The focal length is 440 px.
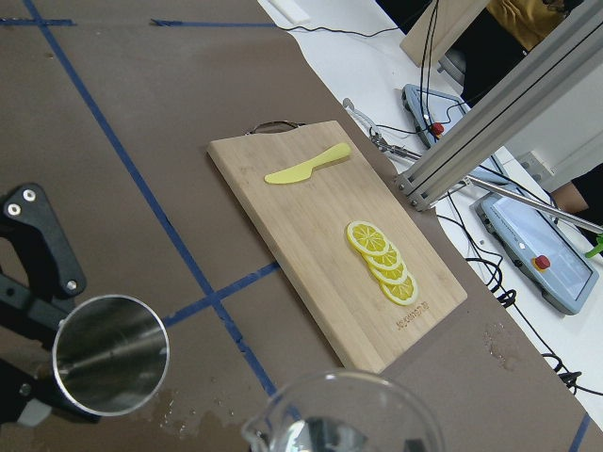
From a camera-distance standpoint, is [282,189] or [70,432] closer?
[70,432]

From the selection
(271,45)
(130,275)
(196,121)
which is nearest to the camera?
(130,275)

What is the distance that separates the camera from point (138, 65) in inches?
22.24

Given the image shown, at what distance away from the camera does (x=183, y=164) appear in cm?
51.0

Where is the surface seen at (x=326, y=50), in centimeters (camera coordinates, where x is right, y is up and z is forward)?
(5.7, 42.0, 105.0)

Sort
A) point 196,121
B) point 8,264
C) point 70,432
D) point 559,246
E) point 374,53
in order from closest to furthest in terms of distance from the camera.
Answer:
point 70,432 < point 8,264 < point 196,121 < point 559,246 < point 374,53

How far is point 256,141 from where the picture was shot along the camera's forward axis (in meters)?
0.56

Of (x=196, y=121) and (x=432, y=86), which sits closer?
(x=196, y=121)

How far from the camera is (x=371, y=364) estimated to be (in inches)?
18.17

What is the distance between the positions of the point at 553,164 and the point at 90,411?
8.375 ft

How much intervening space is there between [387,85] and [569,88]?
0.65m

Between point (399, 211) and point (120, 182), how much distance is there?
37.6 centimetres

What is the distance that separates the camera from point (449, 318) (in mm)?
584

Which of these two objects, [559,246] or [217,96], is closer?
[217,96]

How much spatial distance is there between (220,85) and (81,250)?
0.33 metres

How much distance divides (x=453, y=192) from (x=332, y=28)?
534 millimetres

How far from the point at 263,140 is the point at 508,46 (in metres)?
1.22

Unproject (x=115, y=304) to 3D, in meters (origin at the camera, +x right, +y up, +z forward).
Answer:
(-0.082, -0.035, 0.191)

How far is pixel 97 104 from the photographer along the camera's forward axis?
49.8 cm

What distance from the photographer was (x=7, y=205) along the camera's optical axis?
19.8 cm

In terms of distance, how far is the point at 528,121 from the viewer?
53.3cm

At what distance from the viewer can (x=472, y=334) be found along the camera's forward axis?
589 mm

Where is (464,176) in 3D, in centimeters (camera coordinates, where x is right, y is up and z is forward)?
(22.6, 6.7, 61.0)
